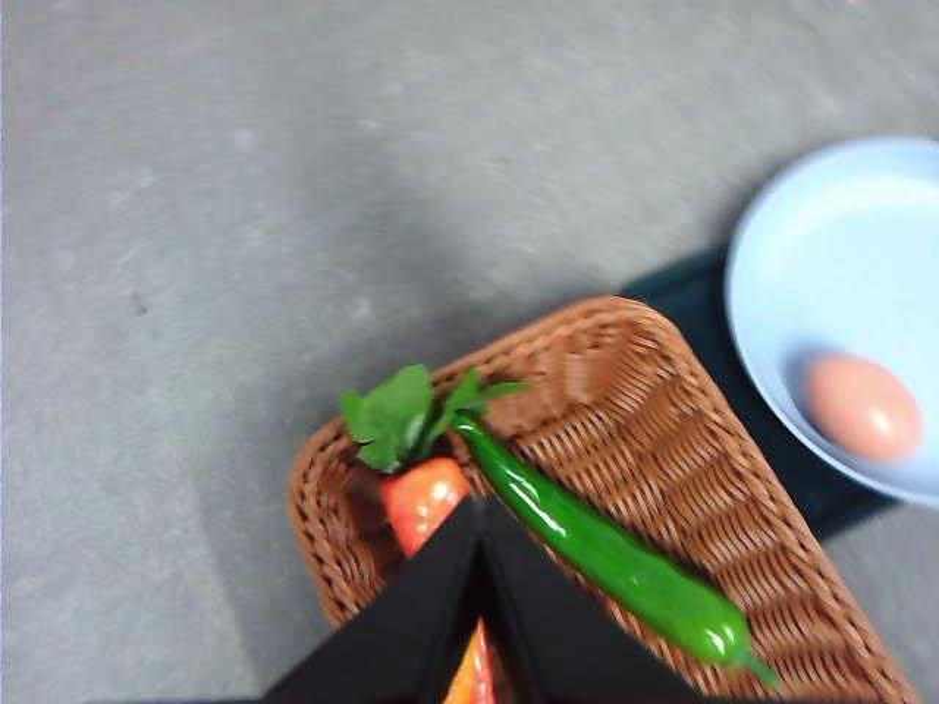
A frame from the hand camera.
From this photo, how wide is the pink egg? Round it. Around 4 cm
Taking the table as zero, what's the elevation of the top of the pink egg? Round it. Around 4 cm
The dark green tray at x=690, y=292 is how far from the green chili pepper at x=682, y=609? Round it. Around 18 cm
